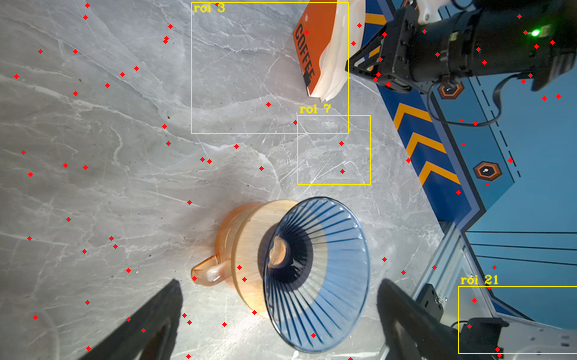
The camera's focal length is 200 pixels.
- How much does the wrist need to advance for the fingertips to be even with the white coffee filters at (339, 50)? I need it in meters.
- 0.296 meters
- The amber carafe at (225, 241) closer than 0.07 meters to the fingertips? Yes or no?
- no
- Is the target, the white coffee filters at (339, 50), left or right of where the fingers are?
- right
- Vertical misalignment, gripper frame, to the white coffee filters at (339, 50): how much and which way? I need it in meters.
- up by 0.111 meters
